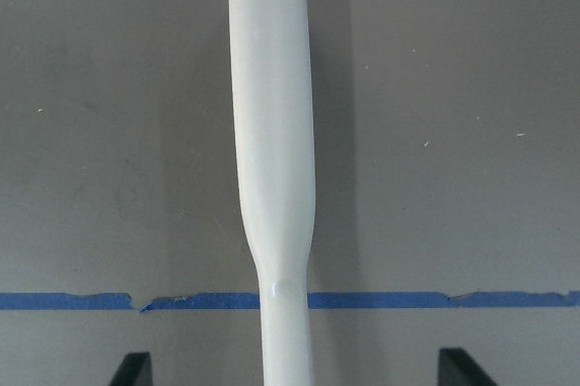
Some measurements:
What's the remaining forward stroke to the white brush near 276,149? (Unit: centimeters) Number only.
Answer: 7.5
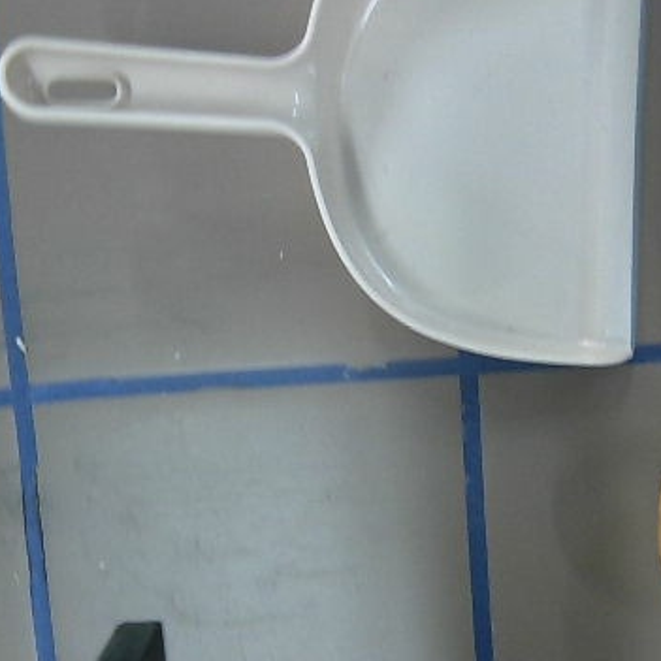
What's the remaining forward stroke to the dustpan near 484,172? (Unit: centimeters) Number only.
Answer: 31.9
